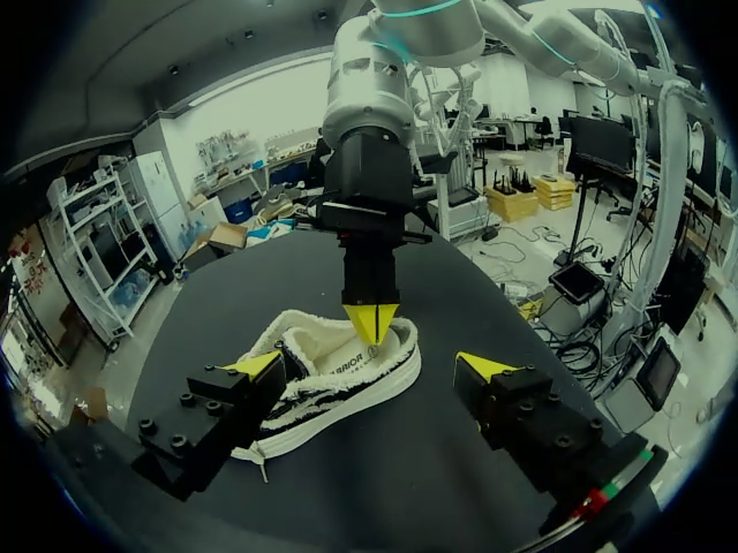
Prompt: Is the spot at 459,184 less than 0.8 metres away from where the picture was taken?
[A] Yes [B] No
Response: [B] No

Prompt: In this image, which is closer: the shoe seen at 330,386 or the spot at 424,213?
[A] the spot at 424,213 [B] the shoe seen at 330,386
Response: [B] the shoe seen at 330,386

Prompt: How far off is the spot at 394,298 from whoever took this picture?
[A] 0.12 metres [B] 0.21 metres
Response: [B] 0.21 metres

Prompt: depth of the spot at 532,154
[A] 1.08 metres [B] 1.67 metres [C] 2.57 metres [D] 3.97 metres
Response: [D] 3.97 metres

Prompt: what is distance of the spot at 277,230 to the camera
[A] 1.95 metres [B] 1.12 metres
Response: [B] 1.12 metres

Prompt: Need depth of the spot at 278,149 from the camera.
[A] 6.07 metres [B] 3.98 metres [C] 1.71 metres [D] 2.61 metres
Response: [B] 3.98 metres

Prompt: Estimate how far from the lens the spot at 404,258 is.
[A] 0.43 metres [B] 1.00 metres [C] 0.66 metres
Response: [A] 0.43 metres

